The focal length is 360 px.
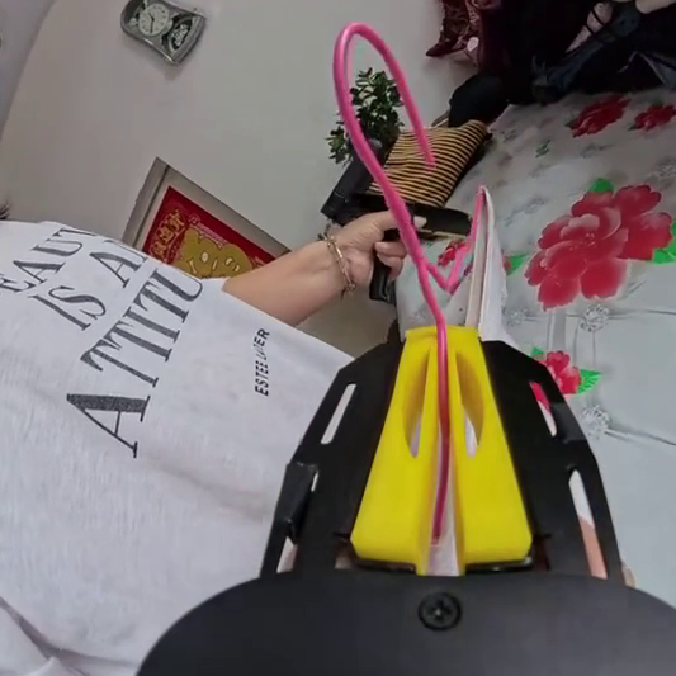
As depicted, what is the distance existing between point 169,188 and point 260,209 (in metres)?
0.53

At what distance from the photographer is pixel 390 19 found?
109.6 centimetres

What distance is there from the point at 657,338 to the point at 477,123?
734 mm

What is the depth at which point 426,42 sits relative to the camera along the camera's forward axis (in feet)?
3.72

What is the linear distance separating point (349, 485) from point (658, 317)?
11.14 inches

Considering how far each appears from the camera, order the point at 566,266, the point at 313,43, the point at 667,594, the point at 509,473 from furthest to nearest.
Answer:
the point at 313,43, the point at 566,266, the point at 667,594, the point at 509,473

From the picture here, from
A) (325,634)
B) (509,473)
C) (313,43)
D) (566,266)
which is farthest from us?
(313,43)

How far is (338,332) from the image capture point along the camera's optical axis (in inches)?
76.14

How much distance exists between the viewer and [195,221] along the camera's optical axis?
174.5 centimetres

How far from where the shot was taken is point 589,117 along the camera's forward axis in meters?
0.43

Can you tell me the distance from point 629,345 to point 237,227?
70.17 inches

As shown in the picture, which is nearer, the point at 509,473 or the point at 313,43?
the point at 509,473

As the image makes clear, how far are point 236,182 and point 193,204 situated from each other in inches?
12.10

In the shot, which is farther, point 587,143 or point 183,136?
point 183,136

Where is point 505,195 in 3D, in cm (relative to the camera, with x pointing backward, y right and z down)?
(-54.1, 28.0, -25.1)

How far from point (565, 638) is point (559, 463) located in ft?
0.12

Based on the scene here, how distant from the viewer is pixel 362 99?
3.551ft

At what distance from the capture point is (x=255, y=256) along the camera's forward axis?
1818 millimetres

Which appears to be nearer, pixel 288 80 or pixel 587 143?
pixel 587 143

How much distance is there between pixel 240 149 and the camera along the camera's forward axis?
4.764ft

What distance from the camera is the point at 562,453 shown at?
0.06 m

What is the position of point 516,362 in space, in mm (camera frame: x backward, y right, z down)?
(-89, 49, 7)

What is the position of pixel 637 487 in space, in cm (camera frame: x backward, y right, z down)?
(-16.2, 18.6, 10.0)
